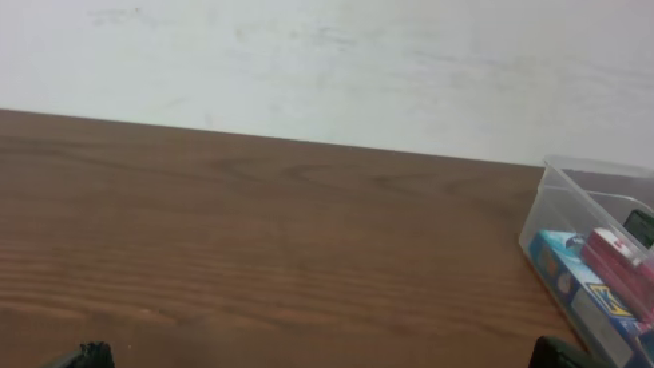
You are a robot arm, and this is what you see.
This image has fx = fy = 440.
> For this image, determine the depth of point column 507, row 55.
About 0.589 m.
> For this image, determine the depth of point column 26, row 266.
About 0.325 m.
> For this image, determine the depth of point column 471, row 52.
About 0.583 m.
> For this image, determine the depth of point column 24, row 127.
About 0.528 m.
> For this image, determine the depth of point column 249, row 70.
About 0.567 m.
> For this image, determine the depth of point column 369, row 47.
About 0.568 m.
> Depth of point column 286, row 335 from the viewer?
About 0.311 m.
